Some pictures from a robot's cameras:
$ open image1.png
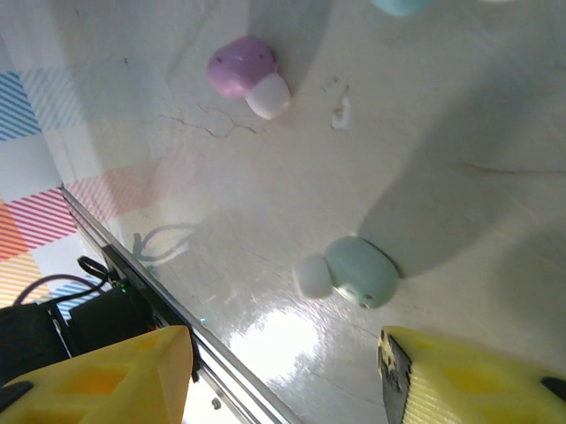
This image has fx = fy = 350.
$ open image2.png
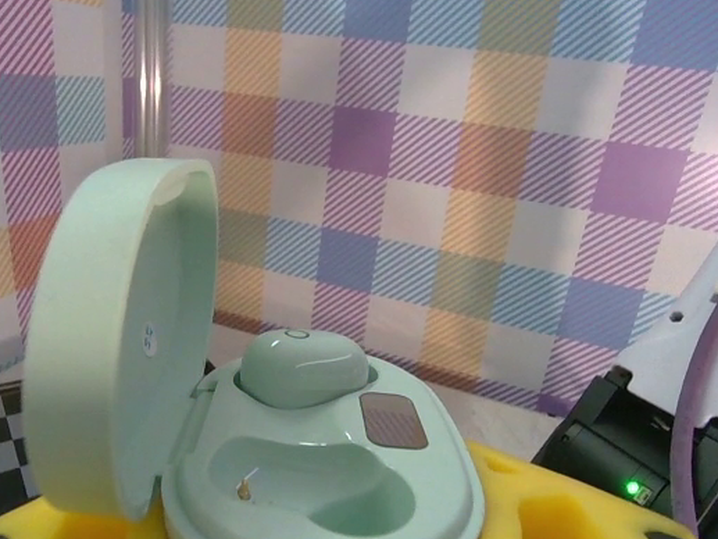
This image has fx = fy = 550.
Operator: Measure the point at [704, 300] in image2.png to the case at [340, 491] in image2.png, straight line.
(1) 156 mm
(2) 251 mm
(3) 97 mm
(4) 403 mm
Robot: 2
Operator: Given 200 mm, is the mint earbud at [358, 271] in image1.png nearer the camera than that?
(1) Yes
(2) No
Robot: 1
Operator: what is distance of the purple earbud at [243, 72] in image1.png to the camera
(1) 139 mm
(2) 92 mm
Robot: 2
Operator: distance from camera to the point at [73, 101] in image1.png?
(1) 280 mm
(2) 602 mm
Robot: 1
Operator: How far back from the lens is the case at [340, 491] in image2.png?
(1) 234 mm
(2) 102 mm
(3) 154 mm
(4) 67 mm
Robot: 4
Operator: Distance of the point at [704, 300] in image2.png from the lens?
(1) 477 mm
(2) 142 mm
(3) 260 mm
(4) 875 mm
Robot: 3
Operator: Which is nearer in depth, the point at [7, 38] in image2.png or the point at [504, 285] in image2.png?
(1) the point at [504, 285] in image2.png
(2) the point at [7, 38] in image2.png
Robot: 2
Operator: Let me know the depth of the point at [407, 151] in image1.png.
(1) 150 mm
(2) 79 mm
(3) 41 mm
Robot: 2
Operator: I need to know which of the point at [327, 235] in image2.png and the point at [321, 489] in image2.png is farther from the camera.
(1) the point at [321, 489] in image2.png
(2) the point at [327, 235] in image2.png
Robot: 2
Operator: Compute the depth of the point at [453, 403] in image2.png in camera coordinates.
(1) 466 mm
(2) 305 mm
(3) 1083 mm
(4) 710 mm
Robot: 4
